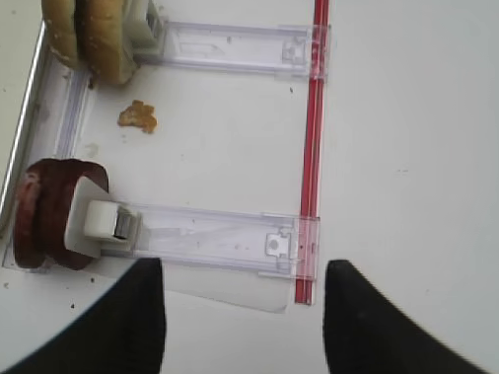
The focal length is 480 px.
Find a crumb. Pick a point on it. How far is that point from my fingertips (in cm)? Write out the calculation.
Where the fingertips would meet: pixel (244, 297), depth ≈ 11.9 cm
Crumb: pixel (136, 116), depth ≈ 32.6 cm
Ahead = object depth - fingertip depth = 32.6 - 11.9 = 20.7 cm
Right of the fingertips ≈ -7.3 cm
Down from the fingertips ≈ -6.5 cm
Total distance = √(ahead² + right² + down²) = √(20.7² + (-7.3)² + (-6.5)²) = 22.9 cm
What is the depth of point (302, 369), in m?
0.279
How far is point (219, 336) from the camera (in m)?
0.285
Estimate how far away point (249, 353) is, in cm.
28.2
